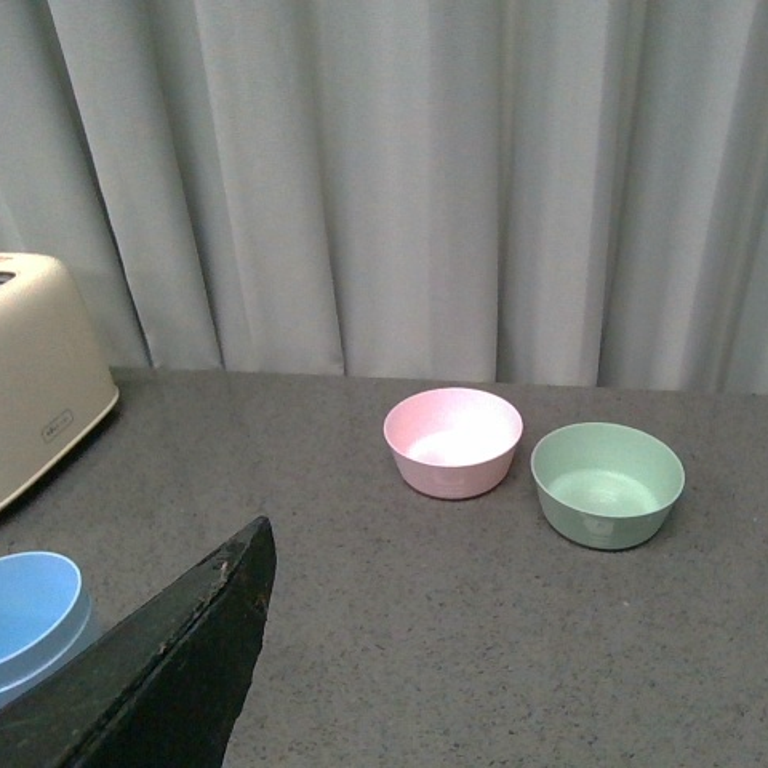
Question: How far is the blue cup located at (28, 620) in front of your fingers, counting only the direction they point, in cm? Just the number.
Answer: 16.8

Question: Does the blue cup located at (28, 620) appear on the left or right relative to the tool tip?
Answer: left

